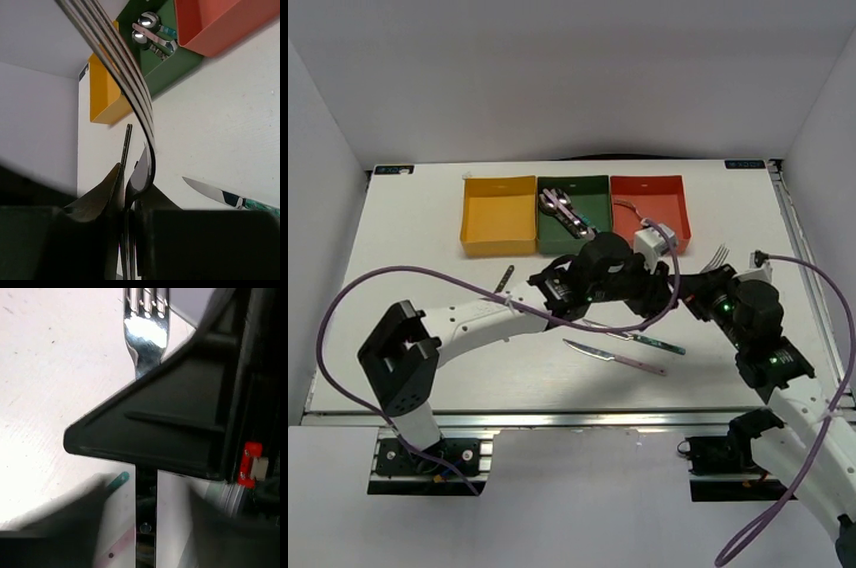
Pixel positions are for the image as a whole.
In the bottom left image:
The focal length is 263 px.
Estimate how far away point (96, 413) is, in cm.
12.7
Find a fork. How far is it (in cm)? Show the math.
Location: (145, 335)
Edges: (124, 333), (168, 333)
Size in pixels = 168 - 124 = 44 px
Real size ≈ 2.3 cm
Distance = focal length × real size / size in pixels = 263 × 2.3 / 44 = 13.7 cm
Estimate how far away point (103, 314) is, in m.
0.405
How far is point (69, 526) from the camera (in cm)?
7.9
